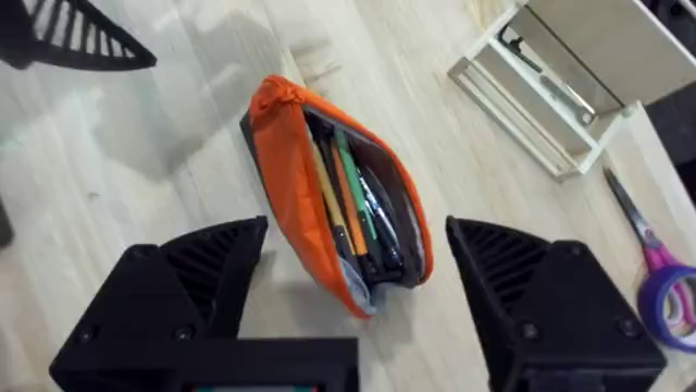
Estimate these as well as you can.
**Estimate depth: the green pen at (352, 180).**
About 37.3 centimetres.

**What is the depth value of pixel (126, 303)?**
Pixel (126, 303) sits about 12.0 centimetres away.

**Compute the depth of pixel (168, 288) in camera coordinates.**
Depth: 12.7 centimetres.

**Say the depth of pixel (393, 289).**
I'd say 40.3 centimetres.

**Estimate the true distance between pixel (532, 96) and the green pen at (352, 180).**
I'd say 23.2 centimetres.

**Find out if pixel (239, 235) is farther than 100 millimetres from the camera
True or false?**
True

